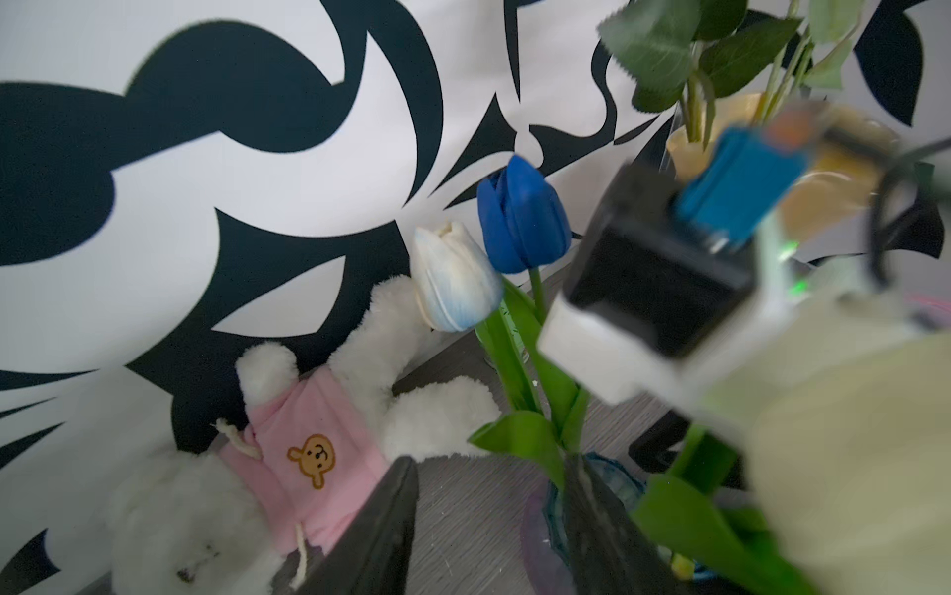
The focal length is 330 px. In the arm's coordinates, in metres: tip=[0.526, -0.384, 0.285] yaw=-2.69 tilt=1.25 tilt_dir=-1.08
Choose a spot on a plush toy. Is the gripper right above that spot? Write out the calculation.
Plush toy: pixel (209, 517)
Spot straight below the gripper: (520, 581)
Error right in the picture ≈ -0.219 m
Error up in the picture ≈ 0.026 m
Picture right, in the arm's axes = (cos(yaw), sin(yaw)) = (cos(-2.69), sin(-2.69)) = (-0.900, -0.436)
Picture up, in the arm's axes = (-sin(yaw), cos(yaw)) = (0.436, -0.900)
Move = error right × picture right + error up × picture up = -0.219 × (-0.900, -0.436) + 0.026 × (0.436, -0.900) = (0.208, 0.072) m
Goal = tip + move = (0.526, -0.384) + (0.208, 0.072) = (0.734, -0.312) m
Length of the move = √(0.208² + 0.072²) = 0.220 m
Lined up (within 0.02 m)? 0.220 ≥ 0.02, so no
